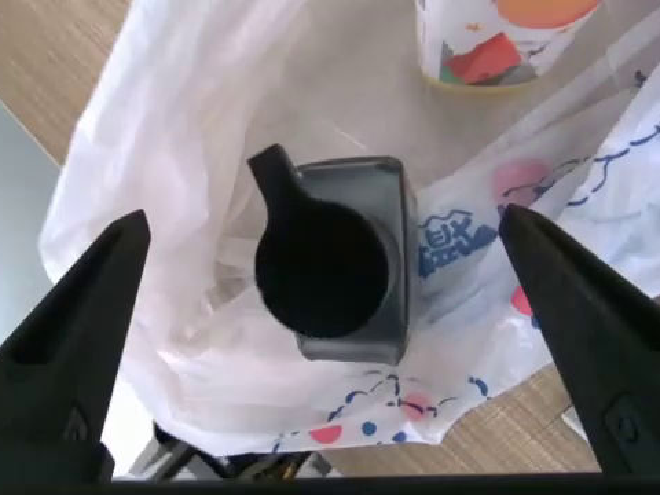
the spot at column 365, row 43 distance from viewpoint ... 218mm
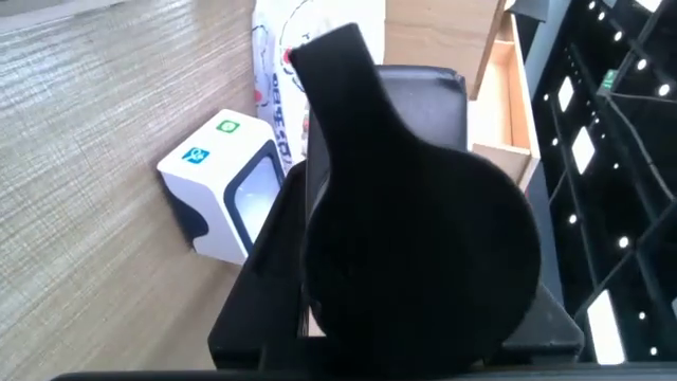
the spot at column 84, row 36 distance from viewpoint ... 196mm
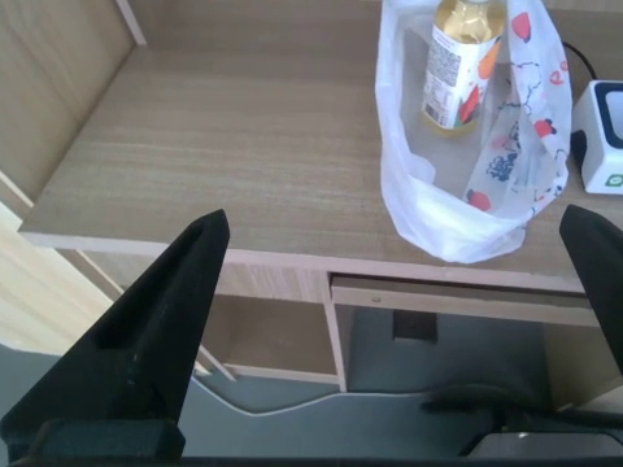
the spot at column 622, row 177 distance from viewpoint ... 413mm
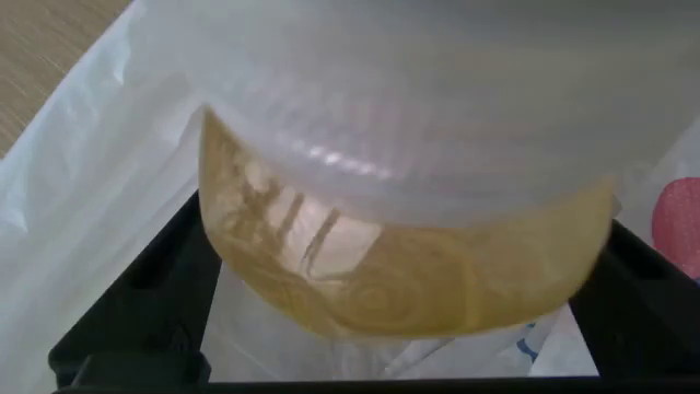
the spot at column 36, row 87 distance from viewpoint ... 227mm
